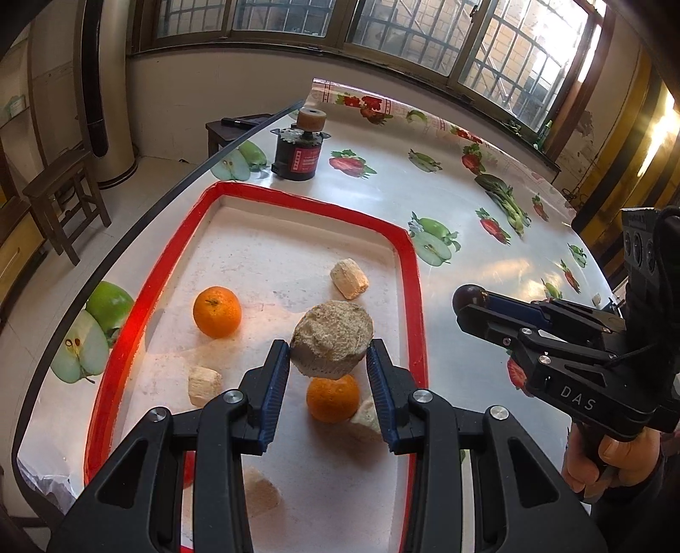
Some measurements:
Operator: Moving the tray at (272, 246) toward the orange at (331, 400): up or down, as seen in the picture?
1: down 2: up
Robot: 1
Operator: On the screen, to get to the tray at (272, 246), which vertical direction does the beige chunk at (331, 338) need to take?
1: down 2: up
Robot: 2
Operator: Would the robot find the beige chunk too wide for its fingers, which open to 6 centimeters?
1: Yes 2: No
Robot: 2
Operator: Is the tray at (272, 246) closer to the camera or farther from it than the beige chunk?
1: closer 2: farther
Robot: 2
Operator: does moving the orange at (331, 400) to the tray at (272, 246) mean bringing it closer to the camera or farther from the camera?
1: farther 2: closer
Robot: 1
